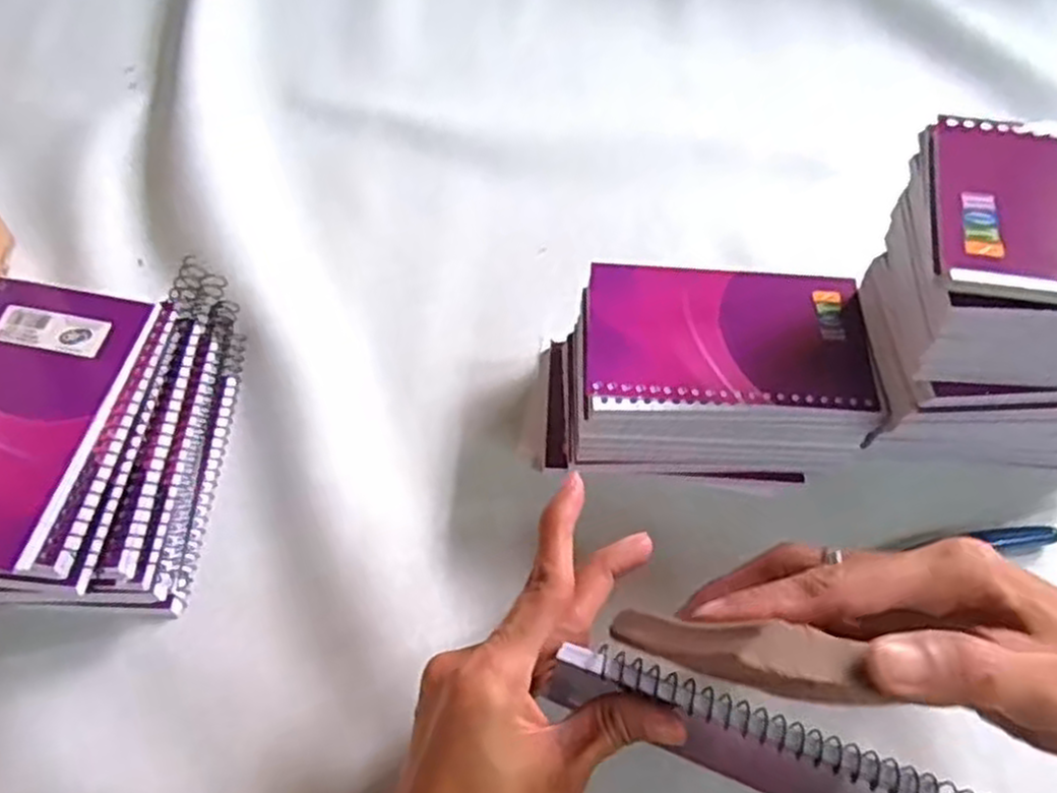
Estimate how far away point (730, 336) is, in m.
0.371
